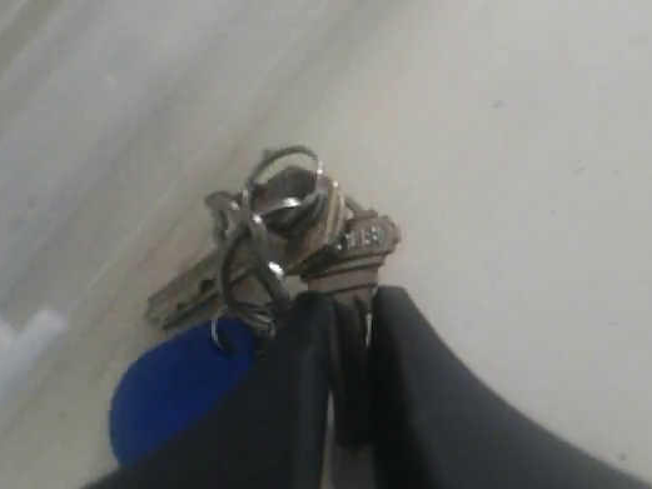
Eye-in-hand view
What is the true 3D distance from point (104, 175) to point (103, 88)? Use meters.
approx. 0.024 m

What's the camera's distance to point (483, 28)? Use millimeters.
approx. 150 mm

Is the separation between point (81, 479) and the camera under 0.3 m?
yes

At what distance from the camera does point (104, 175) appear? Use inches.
approx. 6.3 in

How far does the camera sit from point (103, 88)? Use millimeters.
approx. 164 mm

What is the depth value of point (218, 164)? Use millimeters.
approx. 155 mm

